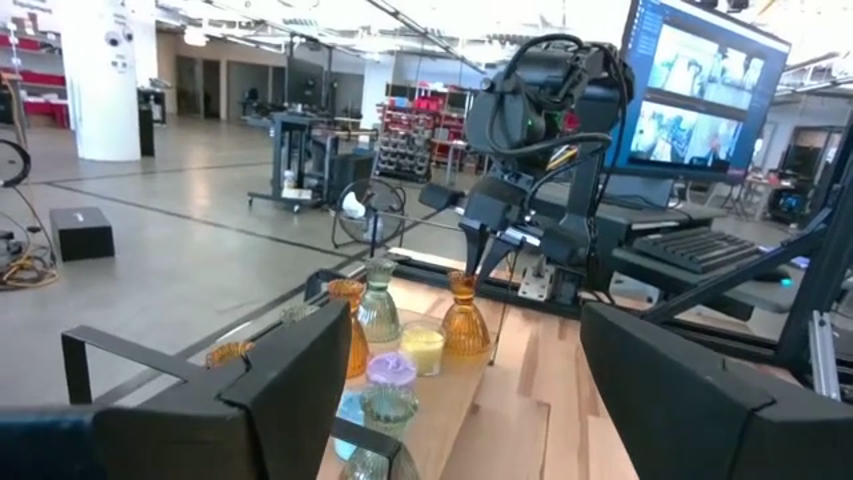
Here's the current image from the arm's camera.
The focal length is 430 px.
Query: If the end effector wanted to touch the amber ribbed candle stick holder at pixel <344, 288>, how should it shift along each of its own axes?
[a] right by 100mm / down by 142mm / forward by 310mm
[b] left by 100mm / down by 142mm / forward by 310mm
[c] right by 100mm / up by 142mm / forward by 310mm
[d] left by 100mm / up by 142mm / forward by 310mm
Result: b
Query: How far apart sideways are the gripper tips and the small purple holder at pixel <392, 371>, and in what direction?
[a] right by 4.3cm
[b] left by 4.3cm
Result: b
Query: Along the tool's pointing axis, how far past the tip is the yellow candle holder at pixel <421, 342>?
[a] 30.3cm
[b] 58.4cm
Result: a
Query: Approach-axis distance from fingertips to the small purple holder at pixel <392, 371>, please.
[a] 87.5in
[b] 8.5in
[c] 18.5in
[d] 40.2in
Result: b
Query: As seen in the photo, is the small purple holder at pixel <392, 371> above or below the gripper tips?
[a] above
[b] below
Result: b
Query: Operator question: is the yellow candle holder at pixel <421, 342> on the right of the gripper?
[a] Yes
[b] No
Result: b
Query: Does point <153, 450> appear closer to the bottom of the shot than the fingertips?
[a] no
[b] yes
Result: b
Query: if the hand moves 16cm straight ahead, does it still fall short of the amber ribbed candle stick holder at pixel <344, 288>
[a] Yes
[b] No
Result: a
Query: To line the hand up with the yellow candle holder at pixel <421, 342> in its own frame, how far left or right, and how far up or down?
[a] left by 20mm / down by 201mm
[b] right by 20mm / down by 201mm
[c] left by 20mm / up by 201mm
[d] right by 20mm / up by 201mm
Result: a
